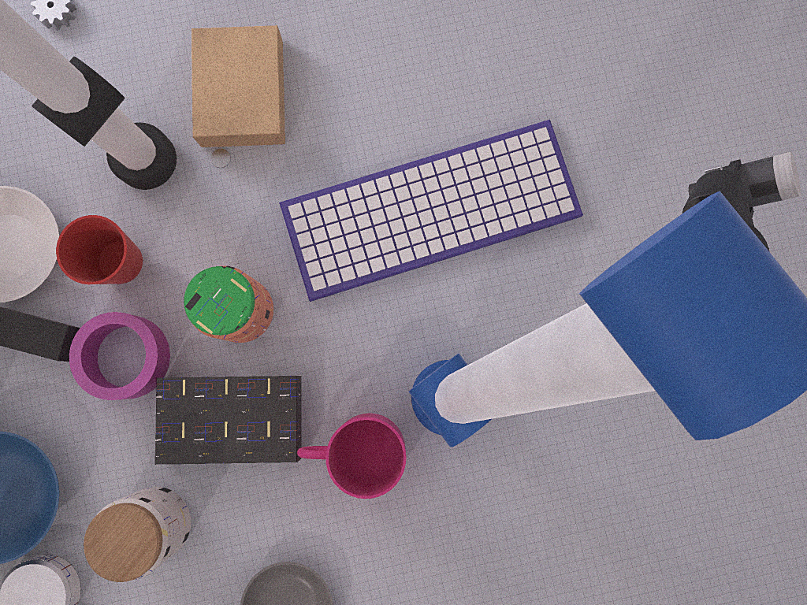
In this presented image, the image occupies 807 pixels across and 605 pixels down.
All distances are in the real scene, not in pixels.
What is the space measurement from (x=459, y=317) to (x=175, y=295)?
1.170 feet

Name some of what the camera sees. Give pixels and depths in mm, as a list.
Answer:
- mug [363,455]: 897 mm

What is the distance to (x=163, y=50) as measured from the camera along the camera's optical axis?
952 millimetres

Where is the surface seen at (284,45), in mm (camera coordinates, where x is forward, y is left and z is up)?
(954, 154, 333)

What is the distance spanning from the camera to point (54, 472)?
0.852 m

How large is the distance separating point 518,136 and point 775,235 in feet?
1.148

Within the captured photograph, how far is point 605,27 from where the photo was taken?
95.9 centimetres

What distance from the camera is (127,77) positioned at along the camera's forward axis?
94.8 centimetres

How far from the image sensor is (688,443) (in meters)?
0.905

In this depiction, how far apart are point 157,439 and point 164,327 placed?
0.462 feet

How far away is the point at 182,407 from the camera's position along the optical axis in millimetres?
867

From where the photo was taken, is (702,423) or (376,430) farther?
(376,430)

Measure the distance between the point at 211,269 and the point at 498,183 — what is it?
1.200 ft

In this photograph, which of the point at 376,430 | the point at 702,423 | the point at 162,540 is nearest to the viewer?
the point at 702,423

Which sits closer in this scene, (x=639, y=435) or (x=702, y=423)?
(x=702, y=423)

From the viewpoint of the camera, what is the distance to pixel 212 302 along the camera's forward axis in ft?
2.615

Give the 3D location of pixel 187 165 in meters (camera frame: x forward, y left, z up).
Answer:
(0.937, 0.274, 0.174)

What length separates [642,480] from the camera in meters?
0.900
